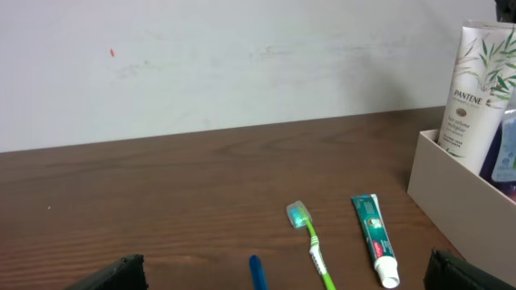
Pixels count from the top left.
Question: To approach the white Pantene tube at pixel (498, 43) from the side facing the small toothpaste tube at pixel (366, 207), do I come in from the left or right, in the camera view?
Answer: left

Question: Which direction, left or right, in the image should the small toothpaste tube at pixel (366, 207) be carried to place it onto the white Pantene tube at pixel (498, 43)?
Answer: right

